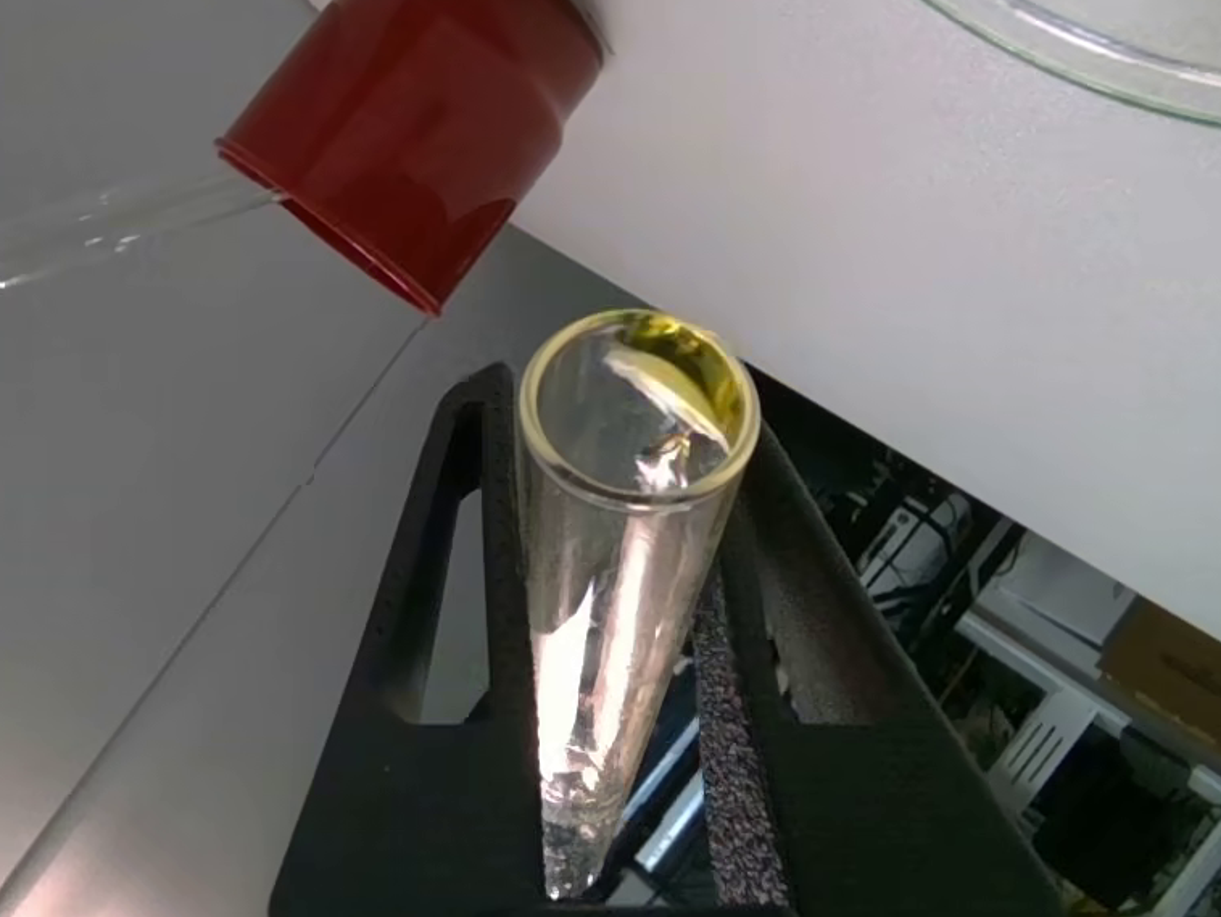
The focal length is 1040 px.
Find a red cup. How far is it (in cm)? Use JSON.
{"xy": [401, 121], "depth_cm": 27.5}
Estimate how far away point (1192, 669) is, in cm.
221.7
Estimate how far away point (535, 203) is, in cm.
54.6
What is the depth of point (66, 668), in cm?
59.0
